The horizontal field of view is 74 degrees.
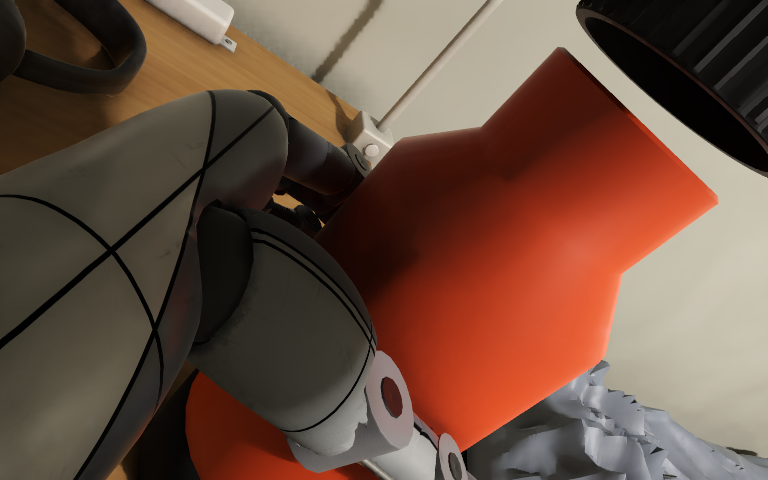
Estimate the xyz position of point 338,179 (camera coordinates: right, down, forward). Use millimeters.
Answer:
(-15, -20, 169)

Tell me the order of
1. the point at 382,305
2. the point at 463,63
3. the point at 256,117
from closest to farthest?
the point at 256,117
the point at 382,305
the point at 463,63

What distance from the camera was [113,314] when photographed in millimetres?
62

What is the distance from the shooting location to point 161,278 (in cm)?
7.0

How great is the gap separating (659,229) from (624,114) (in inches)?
1.25

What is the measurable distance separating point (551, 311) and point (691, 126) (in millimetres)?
82

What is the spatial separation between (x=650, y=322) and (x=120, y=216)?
3.917ft

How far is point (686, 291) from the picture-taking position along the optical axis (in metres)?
1.030

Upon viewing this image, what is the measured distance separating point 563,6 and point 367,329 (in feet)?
2.188

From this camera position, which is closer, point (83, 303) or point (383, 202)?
point (83, 303)

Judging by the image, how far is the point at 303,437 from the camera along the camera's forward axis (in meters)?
0.103

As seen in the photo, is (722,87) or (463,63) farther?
(463,63)

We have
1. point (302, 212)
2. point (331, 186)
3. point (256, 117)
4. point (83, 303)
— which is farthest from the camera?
point (302, 212)

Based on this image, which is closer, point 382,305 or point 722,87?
point 722,87

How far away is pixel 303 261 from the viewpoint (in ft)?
0.299

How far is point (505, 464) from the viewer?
63.0 centimetres

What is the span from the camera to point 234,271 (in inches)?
3.29

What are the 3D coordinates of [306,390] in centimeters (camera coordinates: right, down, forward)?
(-1.4, 2.8, 9.4)

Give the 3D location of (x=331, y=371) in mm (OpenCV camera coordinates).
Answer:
(-10, 24, 95)

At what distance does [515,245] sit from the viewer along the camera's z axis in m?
0.126

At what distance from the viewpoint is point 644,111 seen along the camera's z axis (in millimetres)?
754

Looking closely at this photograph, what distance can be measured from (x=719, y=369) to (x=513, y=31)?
103.8 centimetres

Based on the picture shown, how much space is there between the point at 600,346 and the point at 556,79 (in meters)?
0.074
